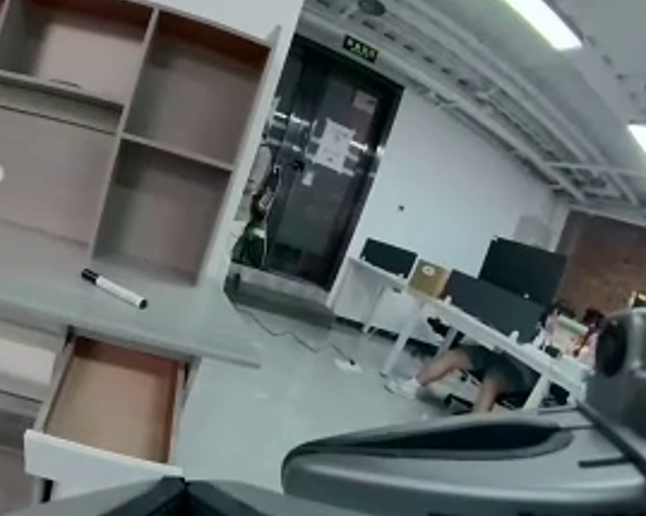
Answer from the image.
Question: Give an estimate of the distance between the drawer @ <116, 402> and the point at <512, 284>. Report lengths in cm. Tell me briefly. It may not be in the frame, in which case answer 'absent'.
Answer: Somewhere around 261.8 cm.

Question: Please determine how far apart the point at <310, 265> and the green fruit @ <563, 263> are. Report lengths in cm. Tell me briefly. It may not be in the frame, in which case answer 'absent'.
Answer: absent

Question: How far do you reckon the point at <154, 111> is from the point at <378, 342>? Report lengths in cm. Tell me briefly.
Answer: Around 364.4 cm, point to point.

